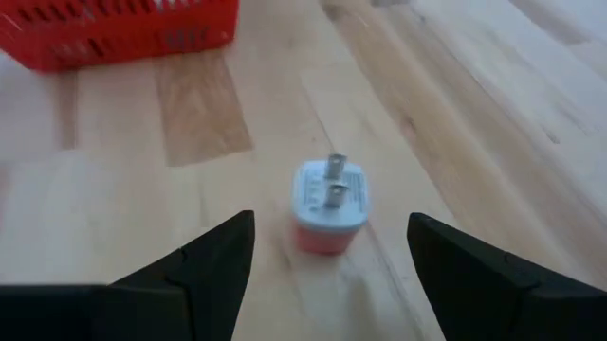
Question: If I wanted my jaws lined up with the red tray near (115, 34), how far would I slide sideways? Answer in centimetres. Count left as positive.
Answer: +12

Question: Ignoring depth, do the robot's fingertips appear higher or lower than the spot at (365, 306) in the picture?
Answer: higher

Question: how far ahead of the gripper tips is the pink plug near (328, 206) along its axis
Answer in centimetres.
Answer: 1

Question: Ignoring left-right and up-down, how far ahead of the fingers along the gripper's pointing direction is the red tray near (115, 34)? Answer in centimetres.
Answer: 10

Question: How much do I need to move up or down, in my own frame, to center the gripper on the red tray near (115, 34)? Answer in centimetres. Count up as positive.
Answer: +7

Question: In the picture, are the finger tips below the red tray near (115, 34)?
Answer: yes

